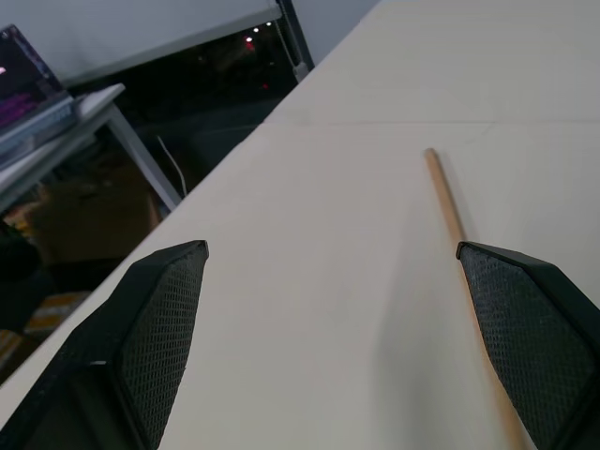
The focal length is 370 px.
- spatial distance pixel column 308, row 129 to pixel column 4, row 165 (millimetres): 937
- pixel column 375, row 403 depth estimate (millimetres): 153
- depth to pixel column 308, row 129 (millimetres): 374
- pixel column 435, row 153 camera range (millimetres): 267
